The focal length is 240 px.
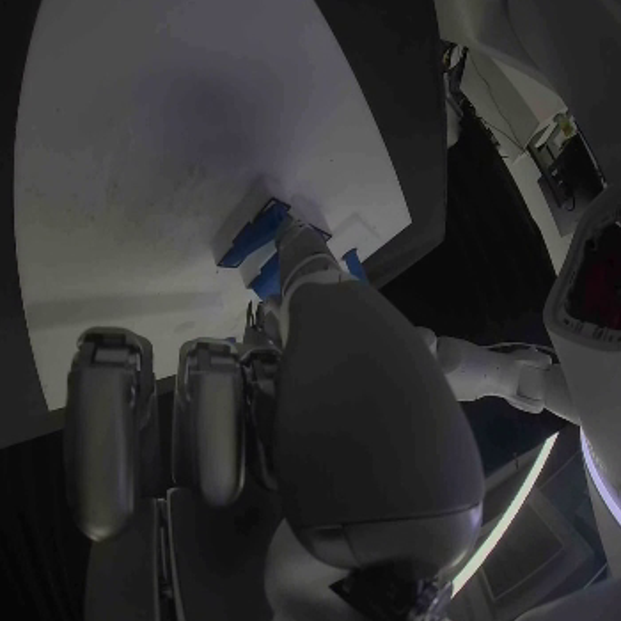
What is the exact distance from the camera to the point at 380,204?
228 millimetres

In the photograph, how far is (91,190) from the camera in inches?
2.55

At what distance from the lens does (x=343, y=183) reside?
0.545 feet

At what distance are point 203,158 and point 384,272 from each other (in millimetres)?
516

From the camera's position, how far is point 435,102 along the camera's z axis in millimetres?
134

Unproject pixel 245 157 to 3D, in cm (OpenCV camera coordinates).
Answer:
(-3.0, -6.0, 10.3)

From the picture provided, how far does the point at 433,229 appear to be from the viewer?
465 millimetres

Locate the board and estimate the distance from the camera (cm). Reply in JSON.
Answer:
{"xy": [188, 93], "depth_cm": 6.4}

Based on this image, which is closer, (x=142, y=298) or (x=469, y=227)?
(x=142, y=298)

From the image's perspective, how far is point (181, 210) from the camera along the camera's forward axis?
0.11m

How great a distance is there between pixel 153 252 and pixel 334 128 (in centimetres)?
11.7

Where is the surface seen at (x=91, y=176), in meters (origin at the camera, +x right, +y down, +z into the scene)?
(-0.083, -0.043, 0.061)

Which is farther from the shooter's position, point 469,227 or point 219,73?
point 469,227

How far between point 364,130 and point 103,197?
14.2 centimetres

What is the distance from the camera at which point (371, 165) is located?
0.539ft

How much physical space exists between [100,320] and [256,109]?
0.14 m

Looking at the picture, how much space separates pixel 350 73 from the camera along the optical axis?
0.09 m

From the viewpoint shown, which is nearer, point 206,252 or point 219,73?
point 219,73
